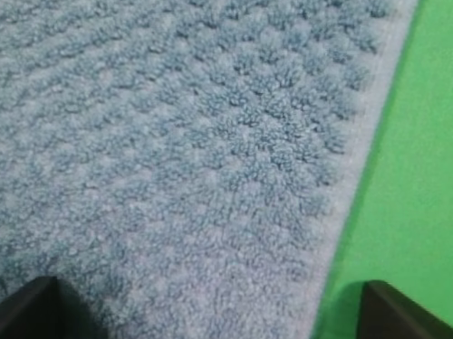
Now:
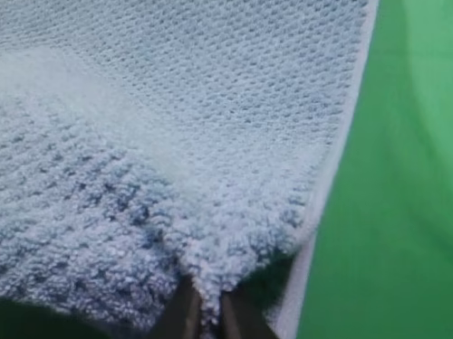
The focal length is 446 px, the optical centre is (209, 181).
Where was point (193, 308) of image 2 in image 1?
on the gripper
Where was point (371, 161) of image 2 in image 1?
out of view
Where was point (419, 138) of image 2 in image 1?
out of view
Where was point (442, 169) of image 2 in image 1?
out of view
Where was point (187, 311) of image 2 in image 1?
on the gripper
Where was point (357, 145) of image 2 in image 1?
out of view
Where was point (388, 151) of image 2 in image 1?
out of view
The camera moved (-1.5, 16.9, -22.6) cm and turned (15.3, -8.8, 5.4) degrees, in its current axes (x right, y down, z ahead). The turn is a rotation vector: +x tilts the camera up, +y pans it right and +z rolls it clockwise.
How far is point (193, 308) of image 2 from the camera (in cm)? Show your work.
In image 1: it moves with the camera, so can't triangulate
Estimated depth: about 9.7 cm
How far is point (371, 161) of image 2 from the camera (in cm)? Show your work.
In image 1: out of view, so can't triangulate
Estimated depth: about 29.3 cm
